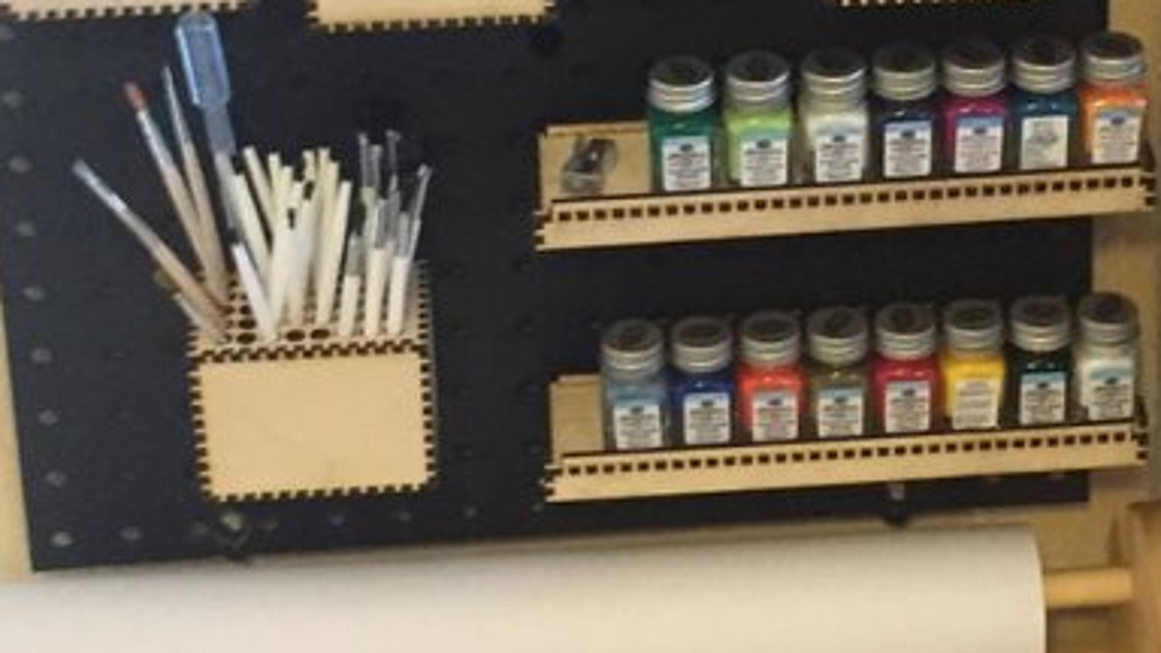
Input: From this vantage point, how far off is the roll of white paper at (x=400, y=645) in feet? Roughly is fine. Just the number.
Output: 4
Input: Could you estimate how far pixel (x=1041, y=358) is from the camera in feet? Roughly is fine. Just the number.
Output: 4
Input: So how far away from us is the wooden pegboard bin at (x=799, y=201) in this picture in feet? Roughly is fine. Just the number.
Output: 4
